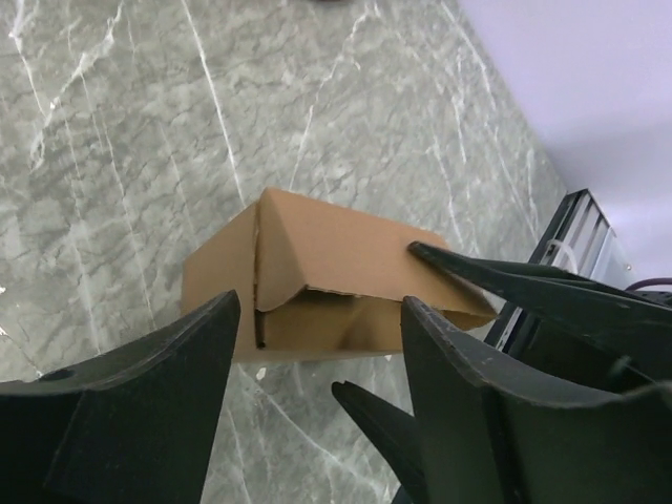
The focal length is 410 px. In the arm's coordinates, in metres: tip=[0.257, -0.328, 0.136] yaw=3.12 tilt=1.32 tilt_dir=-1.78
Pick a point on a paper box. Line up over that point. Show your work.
Paper box: pixel (316, 277)
Spot straight below the gripper: (318, 303)
Offset right in the image ≈ -0.004 m
Offset up in the image ≈ 0.007 m
Image right, in the arm's axes = (cos(yaw), sin(yaw)) = (cos(3.12), sin(3.12)) = (-1.000, 0.022)
Image up, in the arm's axes = (-sin(yaw), cos(yaw)) = (-0.022, -1.000)
Move = offset right × image right + offset up × image up = -0.004 × (-1.000, 0.022) + 0.007 × (-0.022, -1.000) = (0.004, -0.007) m
Target = tip + move = (0.257, -0.328) + (0.004, -0.007) = (0.261, -0.335) m
Distance to move = √(0.004² + (-0.007)²) = 0.008 m
Lined up already (within 0.02 m)? 0.008 < 0.02, so yes
